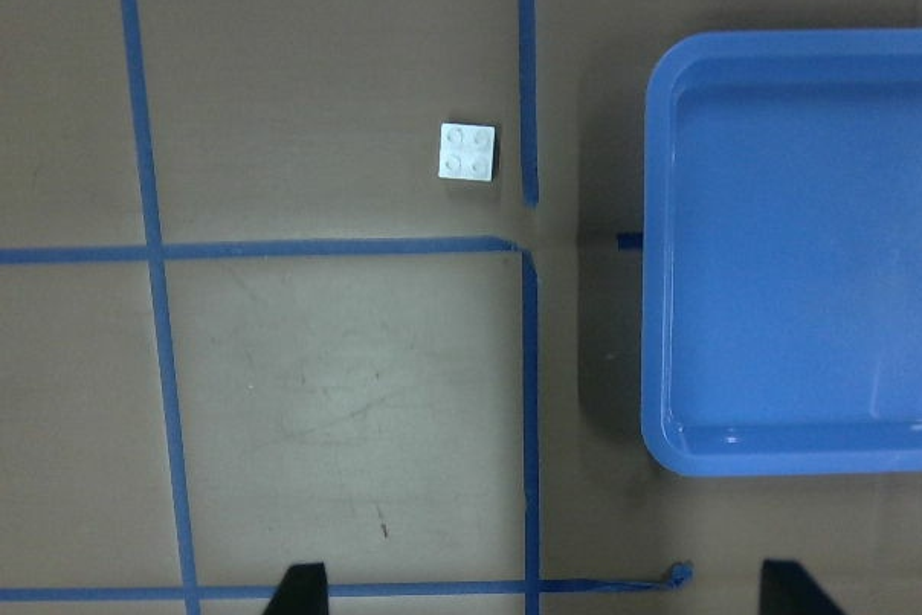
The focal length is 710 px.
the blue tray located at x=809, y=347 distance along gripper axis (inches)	12
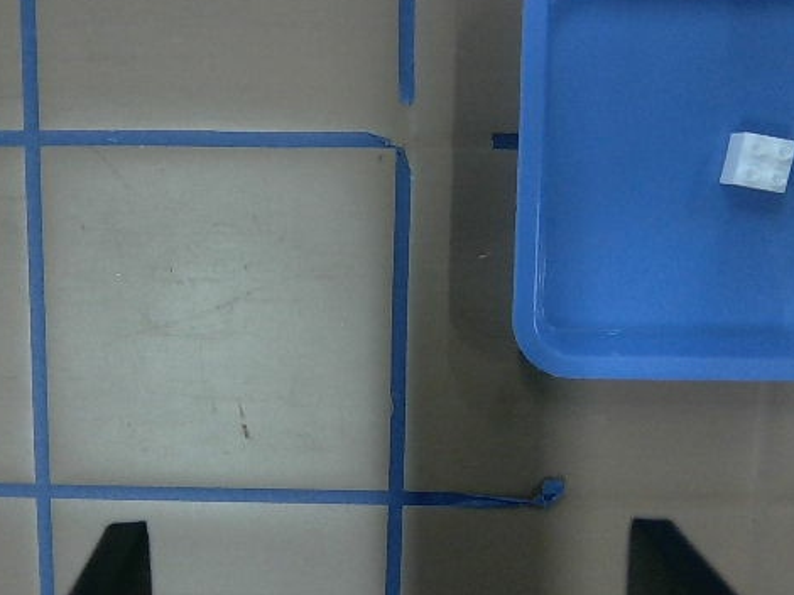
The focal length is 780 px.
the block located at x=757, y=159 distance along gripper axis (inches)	13
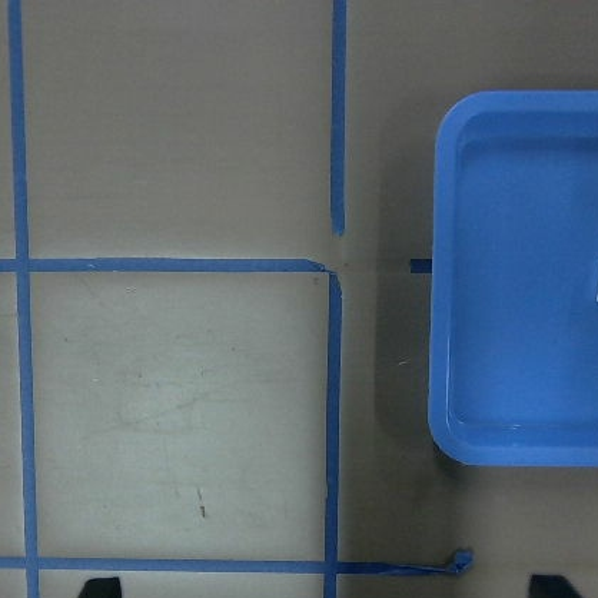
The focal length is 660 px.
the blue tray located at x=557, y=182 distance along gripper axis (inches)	14
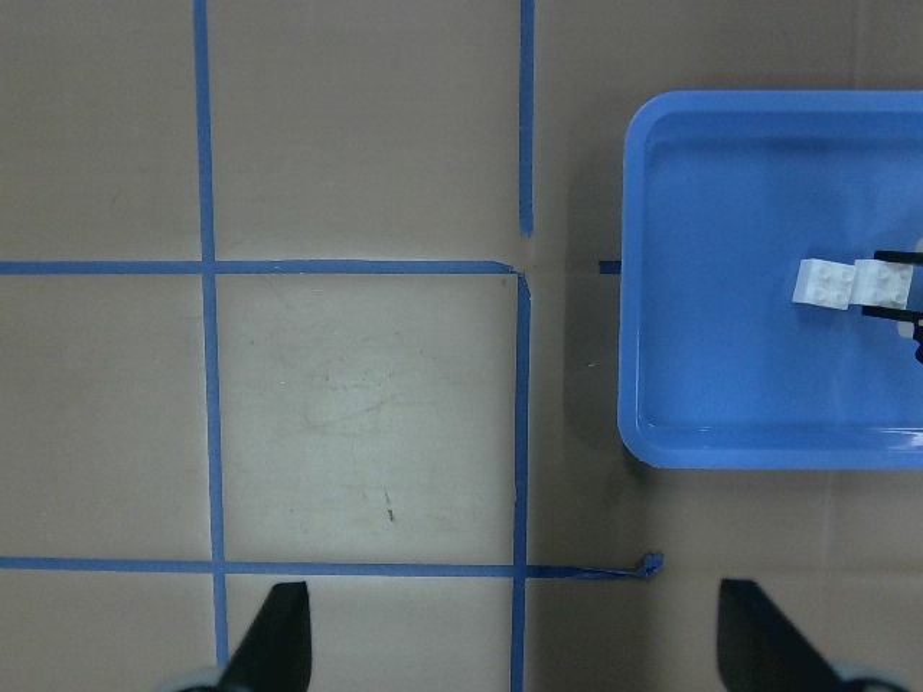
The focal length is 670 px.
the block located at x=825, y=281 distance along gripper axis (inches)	13
